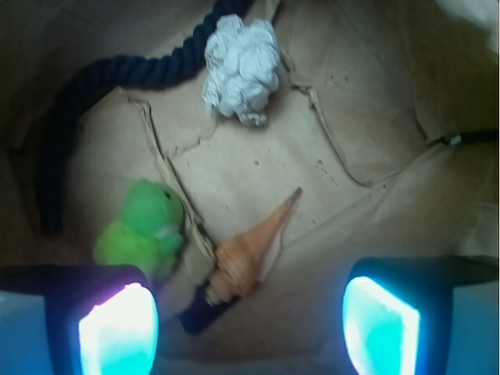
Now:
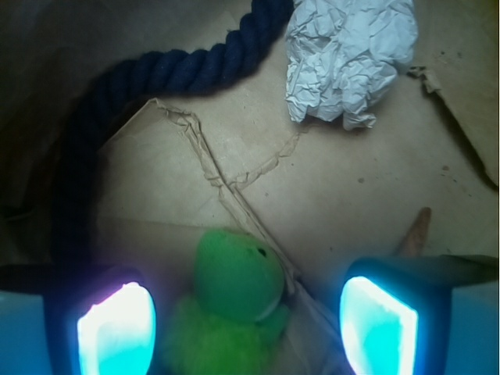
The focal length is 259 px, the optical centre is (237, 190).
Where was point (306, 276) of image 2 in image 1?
[207, 226]
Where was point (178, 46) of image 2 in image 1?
[141, 53]
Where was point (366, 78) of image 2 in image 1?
[237, 88]
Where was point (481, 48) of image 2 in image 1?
[366, 74]
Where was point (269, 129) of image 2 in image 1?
[197, 119]
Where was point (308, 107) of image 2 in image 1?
[212, 105]
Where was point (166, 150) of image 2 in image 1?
[125, 125]
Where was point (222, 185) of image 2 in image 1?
[157, 153]
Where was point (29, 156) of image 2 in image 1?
[29, 115]
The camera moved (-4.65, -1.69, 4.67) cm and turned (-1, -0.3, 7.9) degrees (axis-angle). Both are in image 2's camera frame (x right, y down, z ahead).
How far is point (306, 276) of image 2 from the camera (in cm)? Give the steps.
In image 1: (207, 226)
Lens distortion: small
Without the rotation = (207, 226) rotated by (1, 0.3, -7.9) degrees = (213, 225)
Disparity in x = 213 - 306 = -93 px
Pixels from centre = 213 - 237 = -24 px
Depth = (focal length * move right - pixels from centre * move ahead) / disparity = (259 * (-4.65) - (-24) * 4.67) / (-93) = (-1204.35 - (-112.08)) / (-93) = -1092.27 / (-93) = 11.7 cm
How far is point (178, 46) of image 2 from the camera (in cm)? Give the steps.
In image 1: (141, 53)
Lens distortion: too large to triangulate
Estimated depth: about 11.7 cm
